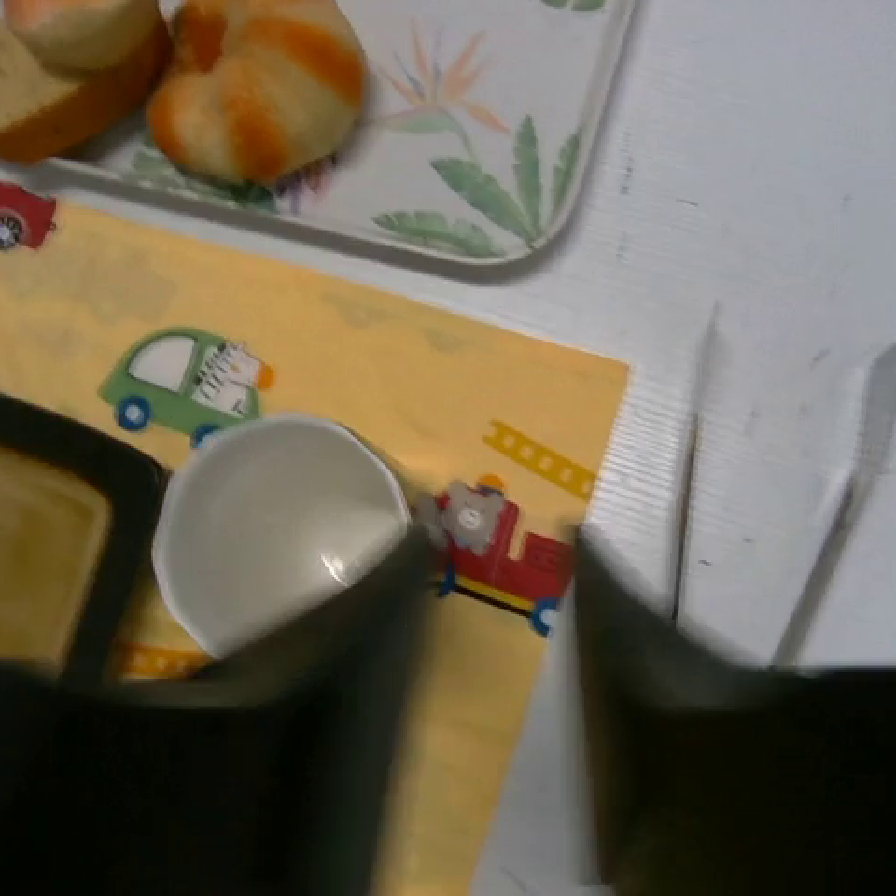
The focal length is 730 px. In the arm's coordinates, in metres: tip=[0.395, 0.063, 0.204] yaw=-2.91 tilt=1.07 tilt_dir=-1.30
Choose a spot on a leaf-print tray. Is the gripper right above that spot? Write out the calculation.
Leaf-print tray: at (462, 167)
Where the gripper would land: (543, 569)
Offset right in the image ≈ -0.041 m
Offset up in the image ≈ 0.196 m
Image right, in the arm's axes = (cos(yaw), sin(yaw)) = (cos(-2.91), sin(-2.91)) = (-0.973, -0.230)
Image up, in the arm's axes = (-sin(yaw), cos(yaw)) = (0.230, -0.973)
Move = offset right × image right + offset up × image up = -0.041 × (-0.973, -0.230) + 0.196 × (0.230, -0.973) = (0.085, -0.181) m
Target = tip + move = (0.395, 0.063) + (0.085, -0.181) = (0.480, -0.118) m
Distance to move = √(0.085² + (-0.181)²) = 0.200 m
Lined up (within 0.02 m)? 0.200 ≥ 0.02, so no
